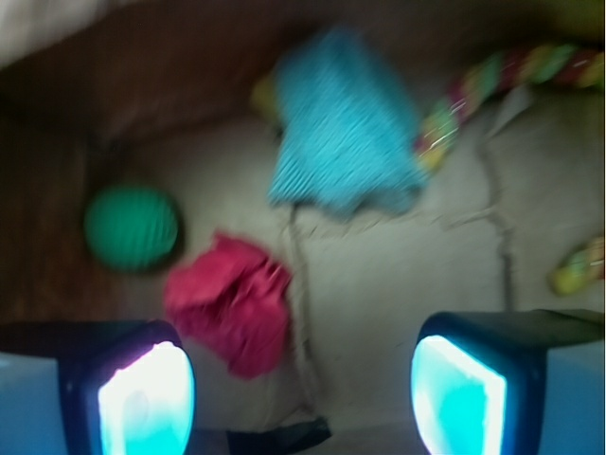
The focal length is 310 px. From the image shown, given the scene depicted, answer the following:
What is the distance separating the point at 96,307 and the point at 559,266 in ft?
0.77

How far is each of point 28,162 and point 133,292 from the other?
0.08 meters

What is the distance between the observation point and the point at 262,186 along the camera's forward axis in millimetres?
162

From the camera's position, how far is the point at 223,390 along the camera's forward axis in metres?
0.16

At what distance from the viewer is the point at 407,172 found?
0.420 ft

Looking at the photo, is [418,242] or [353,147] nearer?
[353,147]

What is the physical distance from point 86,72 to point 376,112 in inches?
4.41

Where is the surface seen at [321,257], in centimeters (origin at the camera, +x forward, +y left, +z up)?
(16.1, -1.7, -1.3)

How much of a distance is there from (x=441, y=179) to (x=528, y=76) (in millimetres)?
63

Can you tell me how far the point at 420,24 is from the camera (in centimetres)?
13.3

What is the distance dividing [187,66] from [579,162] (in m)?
0.20

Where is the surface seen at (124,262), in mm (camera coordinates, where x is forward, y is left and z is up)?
(144, 77, -14)

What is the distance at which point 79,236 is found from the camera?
147mm

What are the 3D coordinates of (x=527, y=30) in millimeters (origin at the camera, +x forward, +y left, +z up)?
(127, -109, 91)

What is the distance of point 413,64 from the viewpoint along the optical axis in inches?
6.01

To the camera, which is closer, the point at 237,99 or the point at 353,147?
the point at 353,147

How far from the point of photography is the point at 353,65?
0.11 metres

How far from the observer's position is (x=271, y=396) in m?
0.15

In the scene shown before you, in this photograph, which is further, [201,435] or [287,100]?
[201,435]

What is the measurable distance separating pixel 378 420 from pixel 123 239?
5.88 inches

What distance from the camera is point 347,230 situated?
16.1 cm
